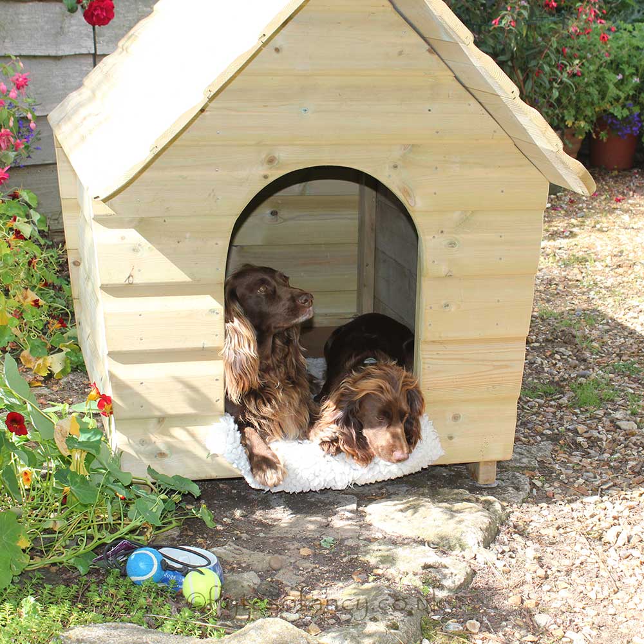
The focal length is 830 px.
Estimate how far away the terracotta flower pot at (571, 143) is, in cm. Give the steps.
Opposite edges: (572, 129), (572, 157)
Real size ≈ 31.7 cm
Size in the image = 157 - 129 = 28 px
Distance = focal length * real size / size in the image = 830 * 31.7 / 28 = 939.7 cm
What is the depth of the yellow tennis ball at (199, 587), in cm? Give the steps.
Opposite edges: (181, 587), (221, 587)
Real size ≈ 14.1 cm
Size in the image = 221 - 181 = 40 px
Distance = focal length * real size / size in the image = 830 * 14.1 / 40 = 292.6 cm
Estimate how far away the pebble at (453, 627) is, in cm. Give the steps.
Opposite edges: (444, 625), (462, 631)
Real size ≈ 7.0 cm
Size in the image = sqrt((462 - 444)^2 + (631 - 625)^2) = 19 px
Distance = focal length * real size / size in the image = 830 * 7.0 / 19 = 305.8 cm
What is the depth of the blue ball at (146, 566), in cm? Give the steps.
Opposite edges: (125, 567), (162, 567)
Real size ≈ 13.1 cm
Size in the image = 162 - 125 = 37 px
Distance = focal length * real size / size in the image = 830 * 13.1 / 37 = 293.9 cm
